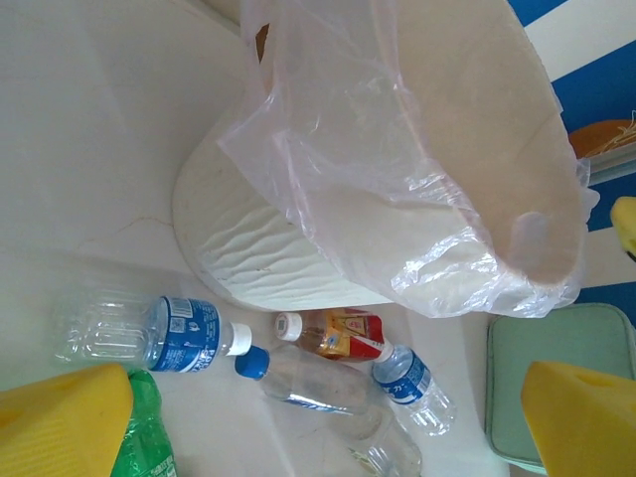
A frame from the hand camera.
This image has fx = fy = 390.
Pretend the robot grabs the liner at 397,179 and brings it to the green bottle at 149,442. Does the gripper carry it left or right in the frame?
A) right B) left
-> B)
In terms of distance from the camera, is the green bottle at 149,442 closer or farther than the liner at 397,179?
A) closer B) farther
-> B)
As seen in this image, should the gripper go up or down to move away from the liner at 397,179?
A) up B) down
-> B)
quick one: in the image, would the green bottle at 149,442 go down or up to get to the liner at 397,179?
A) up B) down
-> A)
